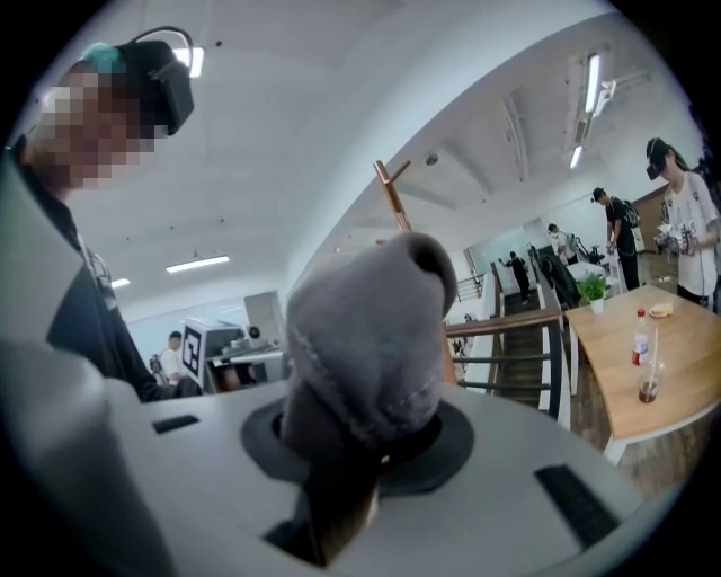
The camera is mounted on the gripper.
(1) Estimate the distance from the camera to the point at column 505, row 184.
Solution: 400 cm
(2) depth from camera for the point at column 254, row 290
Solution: 397 cm
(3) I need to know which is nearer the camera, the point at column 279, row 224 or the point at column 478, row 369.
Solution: The point at column 478, row 369
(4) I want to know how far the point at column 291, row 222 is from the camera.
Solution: 316 cm
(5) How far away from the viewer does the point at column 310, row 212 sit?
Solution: 227 cm
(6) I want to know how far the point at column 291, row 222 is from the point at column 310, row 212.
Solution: 114 cm
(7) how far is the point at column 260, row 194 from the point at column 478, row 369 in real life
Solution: 558 cm
